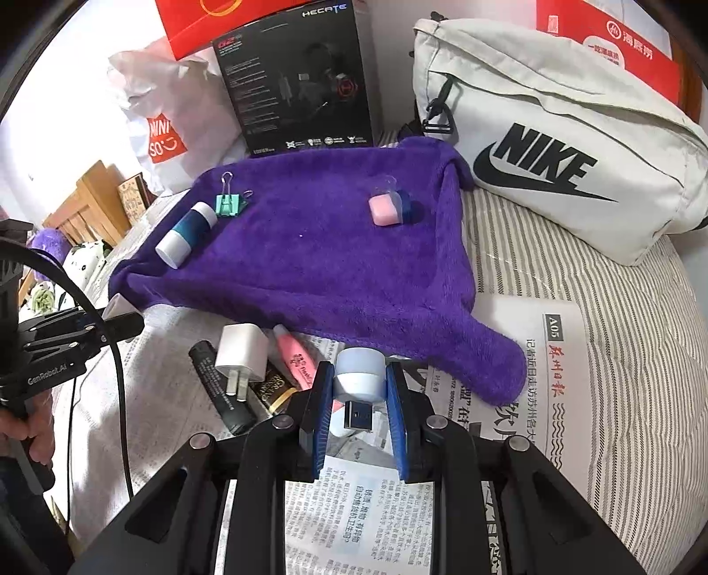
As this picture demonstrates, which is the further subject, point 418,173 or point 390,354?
point 418,173

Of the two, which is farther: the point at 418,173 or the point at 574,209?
the point at 418,173

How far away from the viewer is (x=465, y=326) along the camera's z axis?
0.433ft

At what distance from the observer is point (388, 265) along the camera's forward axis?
0.207 m

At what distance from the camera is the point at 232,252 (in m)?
0.247

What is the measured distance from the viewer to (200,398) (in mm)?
167

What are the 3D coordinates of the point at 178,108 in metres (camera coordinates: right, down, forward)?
(-0.253, -0.269, 0.244)

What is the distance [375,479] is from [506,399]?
0.086m

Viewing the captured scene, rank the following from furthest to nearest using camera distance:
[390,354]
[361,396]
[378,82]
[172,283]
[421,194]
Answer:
[378,82], [421,194], [172,283], [390,354], [361,396]

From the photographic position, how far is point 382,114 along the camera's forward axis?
362 millimetres

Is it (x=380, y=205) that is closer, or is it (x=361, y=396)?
(x=361, y=396)

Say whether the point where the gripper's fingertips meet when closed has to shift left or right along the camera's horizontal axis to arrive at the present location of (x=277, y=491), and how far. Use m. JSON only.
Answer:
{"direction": "left", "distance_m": 0.021}

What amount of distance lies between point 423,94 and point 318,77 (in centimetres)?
14.8

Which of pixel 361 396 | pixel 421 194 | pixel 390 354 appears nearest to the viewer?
pixel 361 396

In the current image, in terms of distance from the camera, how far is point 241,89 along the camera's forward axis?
0.281m

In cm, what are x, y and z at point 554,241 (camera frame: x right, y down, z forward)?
(18.5, -5.6, 20.7)

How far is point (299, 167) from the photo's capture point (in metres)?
0.294

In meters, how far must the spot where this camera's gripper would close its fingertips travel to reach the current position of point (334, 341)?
0.055

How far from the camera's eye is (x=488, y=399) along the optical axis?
13.8 cm

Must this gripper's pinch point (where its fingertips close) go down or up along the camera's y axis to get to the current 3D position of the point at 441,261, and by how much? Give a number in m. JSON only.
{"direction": "up", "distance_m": 0.063}

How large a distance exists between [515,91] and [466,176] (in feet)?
0.357

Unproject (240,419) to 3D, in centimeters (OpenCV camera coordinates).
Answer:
(-7.4, 7.3, 14.6)

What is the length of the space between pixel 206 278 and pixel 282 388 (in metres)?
0.146

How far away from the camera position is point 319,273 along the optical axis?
0.698ft

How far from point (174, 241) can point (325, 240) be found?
0.166 meters

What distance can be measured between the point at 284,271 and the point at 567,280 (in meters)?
0.241

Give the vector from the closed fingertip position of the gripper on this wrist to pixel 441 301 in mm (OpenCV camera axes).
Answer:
(42, -36, 12)
